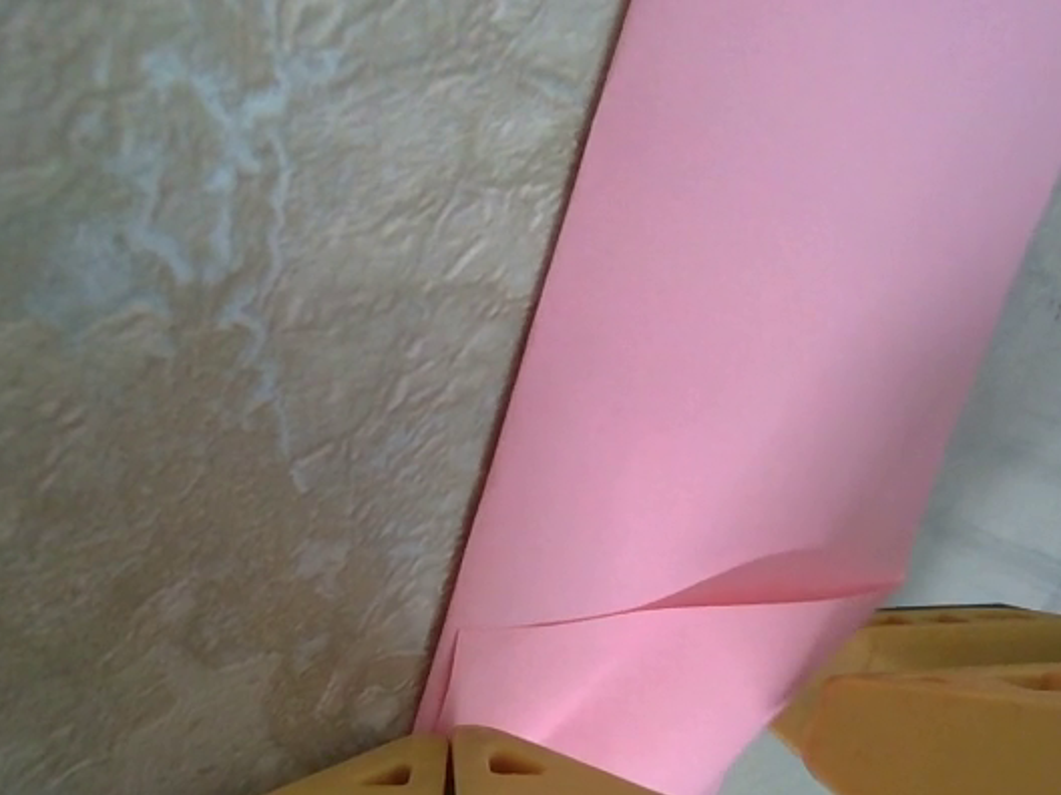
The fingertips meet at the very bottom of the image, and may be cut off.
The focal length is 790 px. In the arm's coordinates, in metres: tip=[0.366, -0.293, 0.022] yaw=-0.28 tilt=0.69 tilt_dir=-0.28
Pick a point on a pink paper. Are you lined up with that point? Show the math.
Pink paper: pixel (814, 181)
Going straight down, the gripper lands at: (427, 746)
Gap right in the picture ≈ 0.062 m
Gap up in the picture ≈ 0.062 m
Picture right, in the arm's axes = (cos(yaw), sin(yaw)) = (cos(-0.28), sin(-0.28)) = (0.961, -0.276)
Picture up, in the arm's axes = (-sin(yaw), cos(yaw)) = (0.276, 0.961)
Move = gap right × picture right + gap up × picture up = 0.062 × (0.961, -0.276) + 0.062 × (0.276, 0.961) = (0.077, 0.042) m
Target = tip + move = (0.366, -0.293) + (0.077, 0.042) = (0.443, -0.251) m
Length of the move = √(0.077² + 0.042²) = 0.088 m
Lined up (within 0.02 m)? 0.088 ≥ 0.02, so no
